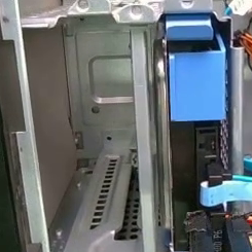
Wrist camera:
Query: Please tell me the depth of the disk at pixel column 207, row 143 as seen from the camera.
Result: 16.0 cm or so.
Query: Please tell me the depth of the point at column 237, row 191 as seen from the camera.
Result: 15.3 cm or so.
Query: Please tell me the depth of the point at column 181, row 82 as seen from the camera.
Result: 14.9 cm or so.
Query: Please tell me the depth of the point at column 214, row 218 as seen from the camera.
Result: 16.3 cm or so.
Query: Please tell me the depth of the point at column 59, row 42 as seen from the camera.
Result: 28.9 cm or so.
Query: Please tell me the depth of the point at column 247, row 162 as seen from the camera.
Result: 21.3 cm or so.
